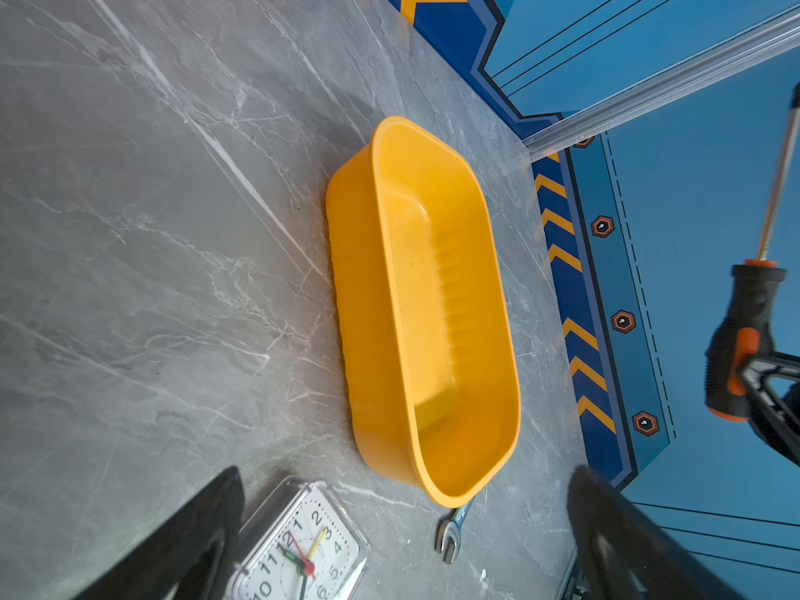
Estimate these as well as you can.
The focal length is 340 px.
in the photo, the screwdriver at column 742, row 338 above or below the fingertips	Above.
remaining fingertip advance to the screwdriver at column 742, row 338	0.122 metres.
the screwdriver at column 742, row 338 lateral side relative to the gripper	Right.
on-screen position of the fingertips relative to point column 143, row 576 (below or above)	Above.
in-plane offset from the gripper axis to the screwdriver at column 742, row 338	Right: 0.222 metres; down: 0.036 metres.
